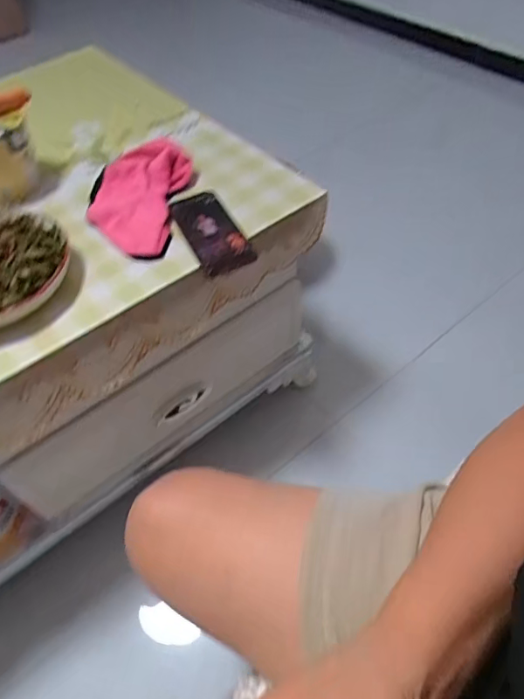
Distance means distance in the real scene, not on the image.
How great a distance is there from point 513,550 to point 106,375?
51.4 centimetres

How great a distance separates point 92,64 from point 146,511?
0.873m

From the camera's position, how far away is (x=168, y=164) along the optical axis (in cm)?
77.8

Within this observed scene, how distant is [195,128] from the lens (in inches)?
34.02

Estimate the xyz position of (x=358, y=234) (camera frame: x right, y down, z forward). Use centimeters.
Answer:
(24.2, -28.8, 124.6)

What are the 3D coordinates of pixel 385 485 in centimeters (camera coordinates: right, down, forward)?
(27.1, 29.8, 108.9)

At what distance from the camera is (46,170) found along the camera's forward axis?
0.903 meters

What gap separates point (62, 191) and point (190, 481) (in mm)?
493

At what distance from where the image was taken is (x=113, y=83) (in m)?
0.965

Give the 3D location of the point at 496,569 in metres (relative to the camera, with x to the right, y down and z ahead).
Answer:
(0.136, 0.127, 0.287)

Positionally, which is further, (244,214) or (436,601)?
(244,214)

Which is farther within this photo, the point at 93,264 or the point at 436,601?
the point at 93,264

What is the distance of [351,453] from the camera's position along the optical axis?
1.093 m

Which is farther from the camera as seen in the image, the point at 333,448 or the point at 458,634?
the point at 333,448

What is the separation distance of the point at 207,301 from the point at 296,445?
0.455 metres

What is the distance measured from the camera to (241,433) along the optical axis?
1.030 m

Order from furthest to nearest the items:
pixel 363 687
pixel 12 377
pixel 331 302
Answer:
pixel 331 302
pixel 12 377
pixel 363 687

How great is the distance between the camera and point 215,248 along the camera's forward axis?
0.680m

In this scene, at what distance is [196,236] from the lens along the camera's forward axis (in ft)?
2.323

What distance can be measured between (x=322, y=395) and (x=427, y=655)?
0.911 meters

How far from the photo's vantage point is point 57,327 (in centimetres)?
62.7

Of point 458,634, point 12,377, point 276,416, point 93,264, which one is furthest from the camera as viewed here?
point 276,416

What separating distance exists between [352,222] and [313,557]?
939mm
